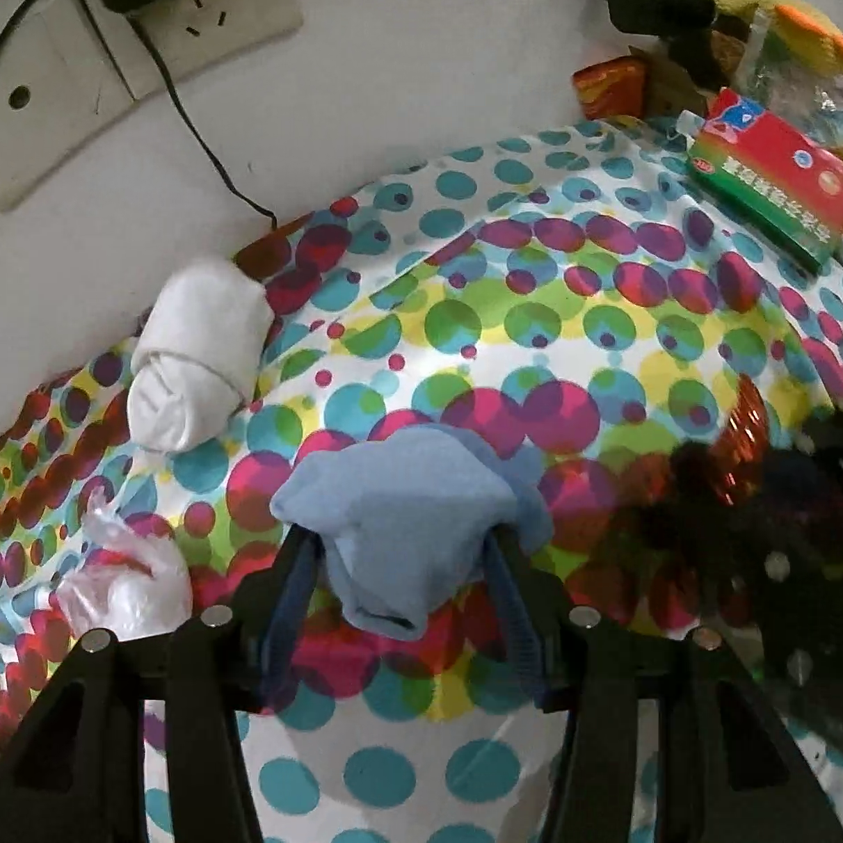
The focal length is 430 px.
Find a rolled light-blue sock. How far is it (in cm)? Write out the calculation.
Position in the image: (408, 489)
Edge pixels: (359, 443), (465, 585)
Apparent size = sqrt((465 - 359)^2 + (585 - 443)^2) = 177 px
Actual size ≈ 4.8 cm
Distance from the camera = focal length * actual size / apparent size = 430 * 4.8 / 177 = 11.7 cm
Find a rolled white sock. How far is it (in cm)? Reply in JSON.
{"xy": [199, 357], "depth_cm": 13.7}
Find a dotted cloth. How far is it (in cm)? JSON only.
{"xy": [547, 301], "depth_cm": 17.3}
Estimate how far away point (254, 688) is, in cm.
6.2
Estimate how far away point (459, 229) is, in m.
0.202
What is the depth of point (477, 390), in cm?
16.0
